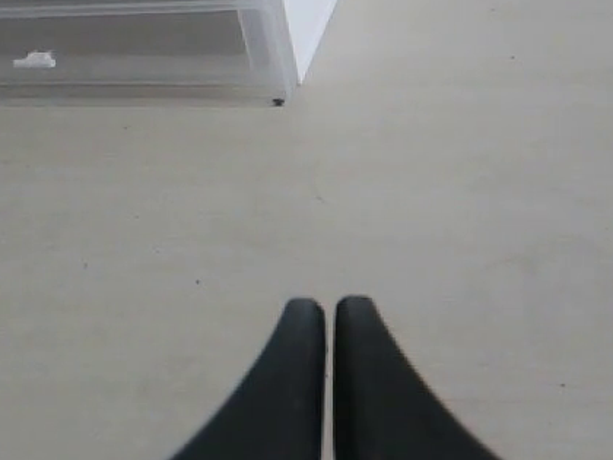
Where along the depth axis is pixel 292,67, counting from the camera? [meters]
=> 0.466 m.
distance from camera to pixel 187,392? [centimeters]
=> 31.7 cm.
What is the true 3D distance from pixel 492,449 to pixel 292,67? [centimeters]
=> 27.9 cm.
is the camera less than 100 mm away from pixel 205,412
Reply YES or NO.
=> NO.
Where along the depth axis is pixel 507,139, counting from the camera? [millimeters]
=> 398 mm.
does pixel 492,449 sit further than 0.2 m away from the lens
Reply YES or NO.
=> YES.
